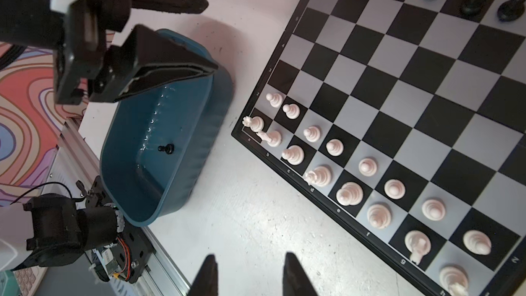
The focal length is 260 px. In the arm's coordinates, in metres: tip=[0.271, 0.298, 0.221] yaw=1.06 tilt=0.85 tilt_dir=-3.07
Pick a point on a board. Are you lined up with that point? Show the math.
Board: pixel (486, 114)
Spot straight below the gripper: (347, 212)
Gap right in the image ≈ 0.114 m
Gap up in the image ≈ 0.077 m
Image right, in the arm's axes = (cos(yaw), sin(yaw)) = (cos(1.06), sin(1.06)) = (0.489, 0.872)
Image up, in the arm's axes = (-sin(yaw), cos(yaw)) = (-0.872, 0.489)
Move = gap right × image right + gap up × image up = 0.114 × (0.489, 0.872) + 0.077 × (-0.872, 0.489) = (-0.011, 0.137) m
Goal = tip + move = (0.271, 0.298) + (-0.011, 0.137) = (0.260, 0.435) m
Distance to move = √((-0.011)² + 0.137²) = 0.137 m
Lined up (within 0.02 m)? 0.137 ≥ 0.02, so no
